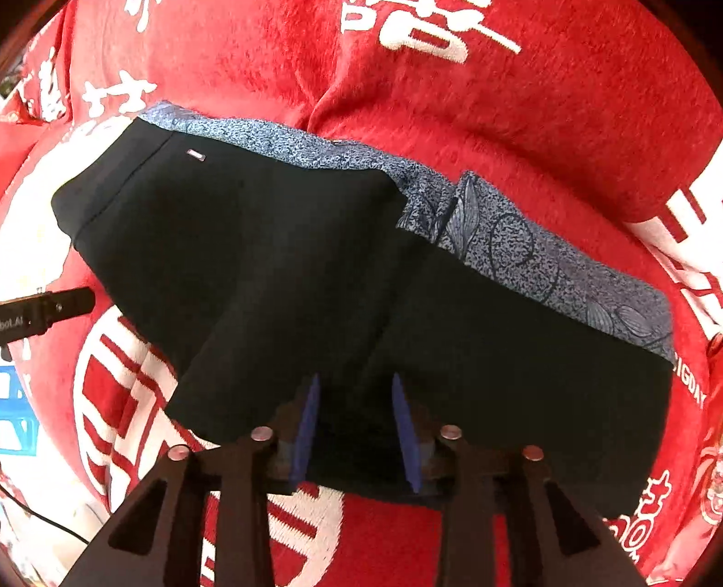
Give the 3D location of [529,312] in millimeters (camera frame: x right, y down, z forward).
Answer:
(93, 9, 136)

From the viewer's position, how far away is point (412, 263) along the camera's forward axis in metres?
0.15

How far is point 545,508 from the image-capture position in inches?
1.64

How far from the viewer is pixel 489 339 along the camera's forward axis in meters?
0.13

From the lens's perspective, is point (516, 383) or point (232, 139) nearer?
point (516, 383)

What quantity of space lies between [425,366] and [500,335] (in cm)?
4.4

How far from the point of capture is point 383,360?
13.0cm

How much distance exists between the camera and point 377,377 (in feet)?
0.42

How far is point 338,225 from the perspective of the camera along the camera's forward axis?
0.511 feet

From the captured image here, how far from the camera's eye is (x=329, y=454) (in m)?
0.12

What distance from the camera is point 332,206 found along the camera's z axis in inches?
6.41

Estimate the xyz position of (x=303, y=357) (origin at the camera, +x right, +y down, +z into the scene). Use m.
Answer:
(-0.028, 0.031, 0.134)

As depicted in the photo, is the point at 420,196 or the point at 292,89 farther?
the point at 292,89

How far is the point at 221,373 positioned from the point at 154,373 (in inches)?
4.19

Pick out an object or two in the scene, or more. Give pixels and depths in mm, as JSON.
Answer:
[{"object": "pants", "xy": [269, 272], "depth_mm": 151}]

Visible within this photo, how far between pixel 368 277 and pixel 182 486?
125mm

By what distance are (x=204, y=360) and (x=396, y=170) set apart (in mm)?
167

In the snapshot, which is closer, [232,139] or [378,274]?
[378,274]
